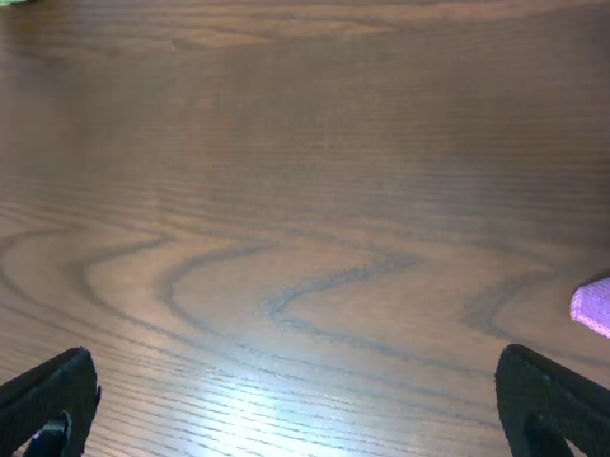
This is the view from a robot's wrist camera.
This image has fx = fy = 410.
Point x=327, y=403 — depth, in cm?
~27.7 cm.
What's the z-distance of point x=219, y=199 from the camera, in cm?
~33.3 cm.
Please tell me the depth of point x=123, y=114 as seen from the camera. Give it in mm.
~381 mm.
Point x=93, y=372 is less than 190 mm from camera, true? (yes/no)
Yes.
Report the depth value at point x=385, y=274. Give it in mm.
~284 mm.
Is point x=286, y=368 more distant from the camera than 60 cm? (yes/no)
No.
